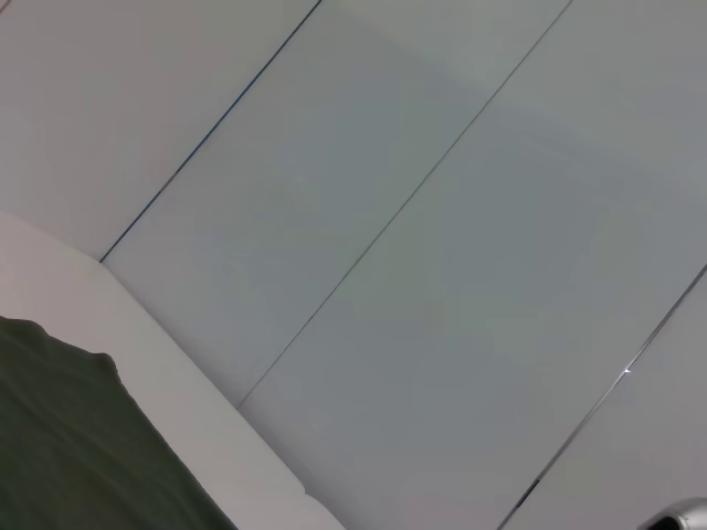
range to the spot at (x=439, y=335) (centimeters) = 95.1
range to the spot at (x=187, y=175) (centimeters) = 119.9
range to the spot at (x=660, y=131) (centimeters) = 94.0
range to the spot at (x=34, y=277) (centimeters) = 83.1
